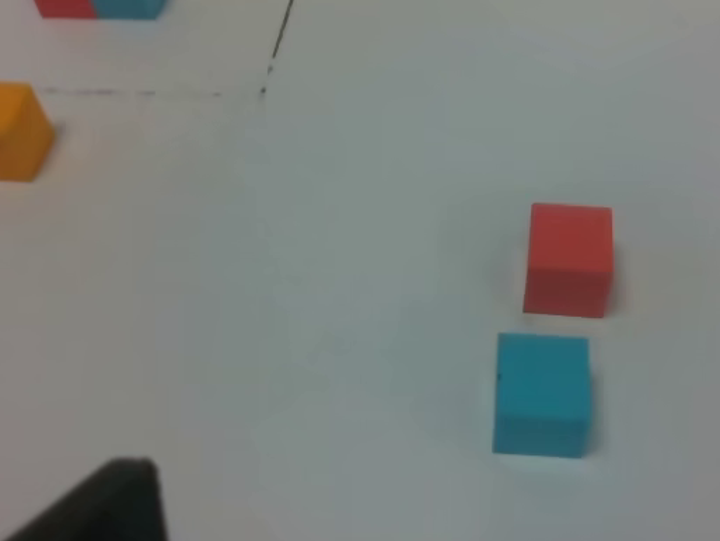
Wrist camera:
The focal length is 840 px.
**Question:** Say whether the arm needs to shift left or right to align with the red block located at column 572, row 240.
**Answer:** Right, no doubt.

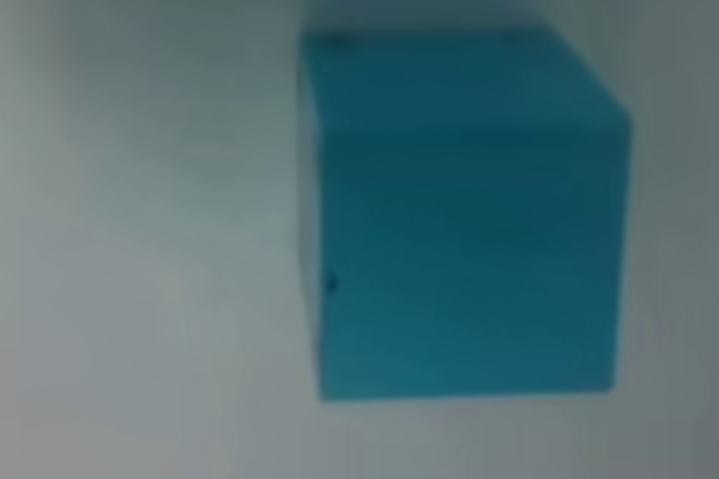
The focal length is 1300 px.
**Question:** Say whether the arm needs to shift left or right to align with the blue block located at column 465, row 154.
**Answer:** Right, no doubt.

